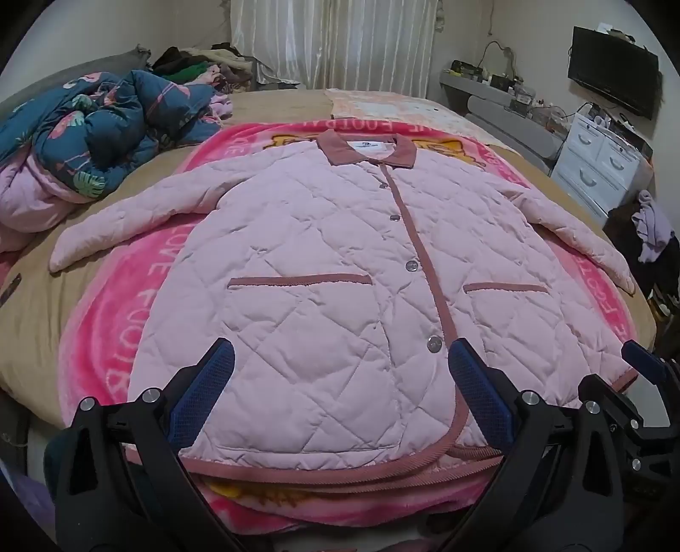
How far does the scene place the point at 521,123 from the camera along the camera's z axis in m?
1.324

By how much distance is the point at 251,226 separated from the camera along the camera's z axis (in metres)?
0.320

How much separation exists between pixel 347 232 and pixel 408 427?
0.227m

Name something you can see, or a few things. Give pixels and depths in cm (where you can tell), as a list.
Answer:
- bright pink blanket (127,297): 25.8 cm
- bed (34,314)

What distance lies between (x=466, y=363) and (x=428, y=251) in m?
0.229

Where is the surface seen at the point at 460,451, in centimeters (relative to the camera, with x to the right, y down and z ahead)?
(10.0, 14.8, 16.0)

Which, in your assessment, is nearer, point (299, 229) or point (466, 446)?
point (466, 446)

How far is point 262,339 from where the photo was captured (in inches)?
8.02

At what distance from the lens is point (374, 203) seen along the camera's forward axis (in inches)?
15.03

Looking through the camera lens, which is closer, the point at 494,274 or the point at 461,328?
the point at 461,328

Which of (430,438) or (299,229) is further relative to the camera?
(299,229)

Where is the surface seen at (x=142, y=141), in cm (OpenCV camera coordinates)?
(-63.3, -41.7, 58.5)

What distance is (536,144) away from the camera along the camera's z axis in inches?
48.50

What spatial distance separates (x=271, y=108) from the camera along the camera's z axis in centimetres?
101.4

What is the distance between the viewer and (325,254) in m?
0.285

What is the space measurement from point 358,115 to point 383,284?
896 millimetres

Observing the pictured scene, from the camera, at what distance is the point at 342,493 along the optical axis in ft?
0.492

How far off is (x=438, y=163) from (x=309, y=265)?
41.6cm
